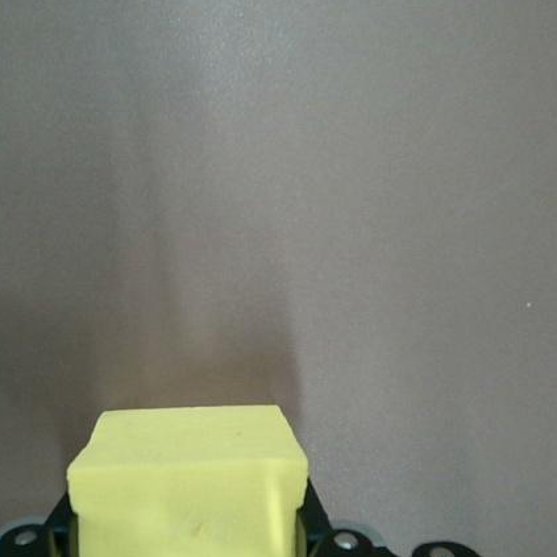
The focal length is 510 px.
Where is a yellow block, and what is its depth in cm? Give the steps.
Position in the image: (186, 495)
Edge pixels: (78, 516), (294, 516)
Span in the image = 294 − 78 = 216 px
Actual span ≈ 5.3 cm
Depth = focal length × actual span / span in the image = 510 × 5.3 / 216 = 12.5 cm
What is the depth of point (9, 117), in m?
0.173
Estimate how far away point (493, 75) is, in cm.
18.4
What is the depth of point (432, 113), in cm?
18.3
